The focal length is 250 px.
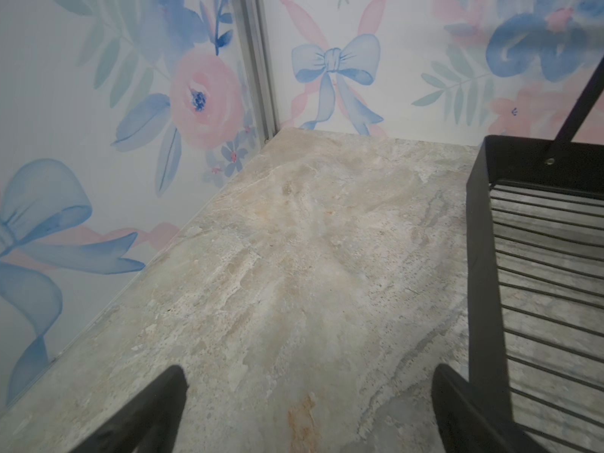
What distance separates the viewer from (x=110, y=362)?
0.196 m

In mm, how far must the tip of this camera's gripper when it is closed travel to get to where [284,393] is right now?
93

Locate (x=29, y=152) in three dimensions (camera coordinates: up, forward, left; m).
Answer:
(0.055, 0.209, 0.217)

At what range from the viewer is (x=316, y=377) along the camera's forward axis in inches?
6.82

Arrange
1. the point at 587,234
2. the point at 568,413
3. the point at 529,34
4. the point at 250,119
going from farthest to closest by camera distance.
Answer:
the point at 250,119 > the point at 529,34 > the point at 587,234 > the point at 568,413

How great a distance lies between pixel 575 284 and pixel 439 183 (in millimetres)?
158

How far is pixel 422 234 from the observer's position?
25.7 cm

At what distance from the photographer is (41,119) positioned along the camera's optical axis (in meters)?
0.214

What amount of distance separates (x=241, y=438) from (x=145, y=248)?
24.8 centimetres

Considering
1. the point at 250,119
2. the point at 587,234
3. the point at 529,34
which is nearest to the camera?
the point at 587,234

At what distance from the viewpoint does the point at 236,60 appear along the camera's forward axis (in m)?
0.406

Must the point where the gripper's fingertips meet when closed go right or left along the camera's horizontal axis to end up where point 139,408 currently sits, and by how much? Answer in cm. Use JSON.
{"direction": "left", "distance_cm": 4.7}

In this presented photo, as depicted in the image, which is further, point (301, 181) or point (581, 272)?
point (301, 181)

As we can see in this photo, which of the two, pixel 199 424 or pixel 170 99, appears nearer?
pixel 199 424

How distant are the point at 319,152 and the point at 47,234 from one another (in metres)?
0.324

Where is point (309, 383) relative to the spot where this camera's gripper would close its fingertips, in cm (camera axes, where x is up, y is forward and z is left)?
(-4.8, 7.8, -0.4)

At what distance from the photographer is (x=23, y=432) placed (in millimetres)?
169

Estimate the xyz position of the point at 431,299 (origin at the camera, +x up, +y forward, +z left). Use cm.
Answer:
(-5.7, 20.6, -10.8)

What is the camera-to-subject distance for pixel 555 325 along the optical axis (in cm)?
18.1

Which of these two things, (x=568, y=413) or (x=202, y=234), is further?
(x=202, y=234)

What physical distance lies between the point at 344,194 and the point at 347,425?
0.226m

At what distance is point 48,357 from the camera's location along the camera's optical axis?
0.803ft

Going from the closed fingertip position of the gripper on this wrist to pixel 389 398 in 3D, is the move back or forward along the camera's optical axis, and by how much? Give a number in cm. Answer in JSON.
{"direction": "forward", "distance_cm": 6.7}

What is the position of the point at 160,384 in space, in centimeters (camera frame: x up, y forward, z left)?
(-4.7, 8.0, 4.5)

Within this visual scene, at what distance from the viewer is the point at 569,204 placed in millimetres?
263

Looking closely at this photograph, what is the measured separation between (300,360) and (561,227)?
283 mm

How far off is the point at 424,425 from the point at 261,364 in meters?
0.111
